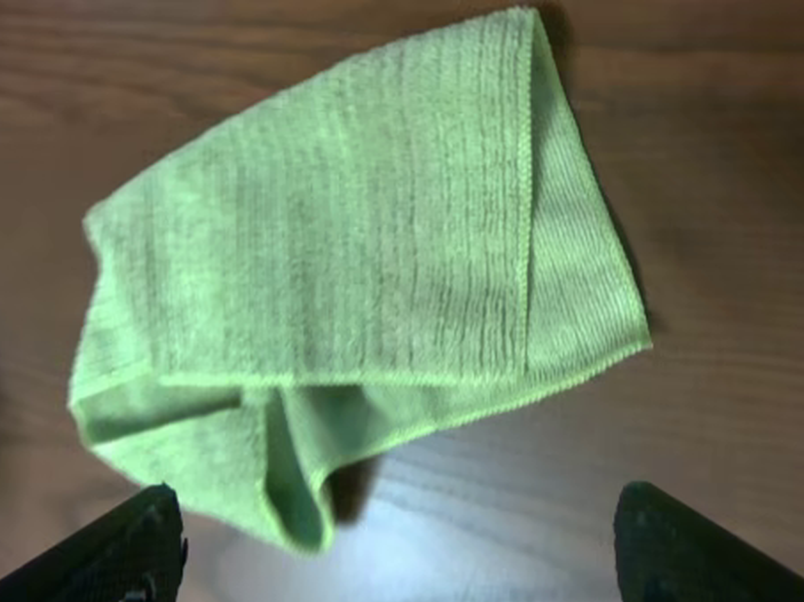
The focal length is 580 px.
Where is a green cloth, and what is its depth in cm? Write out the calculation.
Position in the image: (366, 285)
Endpoints: (242, 115), (434, 430)
Size in the image = √((434 - 242)² + (430 - 115)²) = 369 px
Physical size ≈ 15.9 cm
Depth = focal length × physical size / size in the image = 580 × 15.9 / 369 = 25.0 cm
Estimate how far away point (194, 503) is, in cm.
26.5
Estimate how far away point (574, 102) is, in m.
0.221
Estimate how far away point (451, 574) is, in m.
0.240
